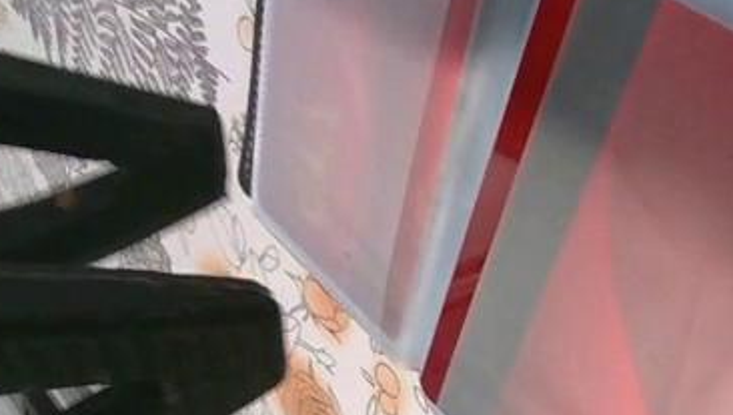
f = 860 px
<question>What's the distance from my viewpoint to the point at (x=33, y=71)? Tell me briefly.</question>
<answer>In this image, the depth of the point at (x=33, y=71) is roughly 4.7 in.</answer>
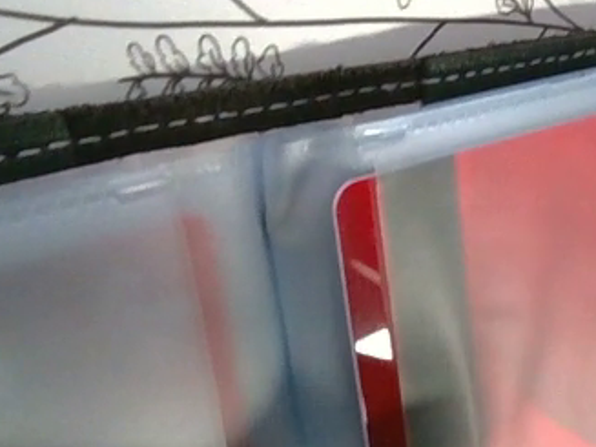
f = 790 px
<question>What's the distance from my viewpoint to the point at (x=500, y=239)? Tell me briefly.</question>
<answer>In this image, the depth of the point at (x=500, y=239) is roughly 4.1 in.</answer>
